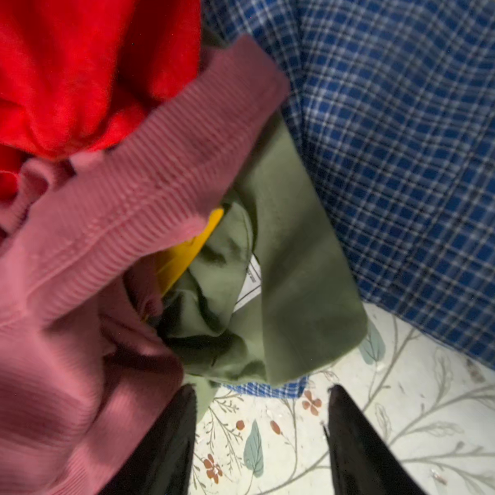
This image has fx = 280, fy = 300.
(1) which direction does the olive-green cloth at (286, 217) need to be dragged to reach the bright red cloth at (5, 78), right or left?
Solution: left
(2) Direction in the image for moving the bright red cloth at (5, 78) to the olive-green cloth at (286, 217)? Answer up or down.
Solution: down
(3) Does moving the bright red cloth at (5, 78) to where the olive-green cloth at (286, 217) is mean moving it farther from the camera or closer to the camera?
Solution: farther
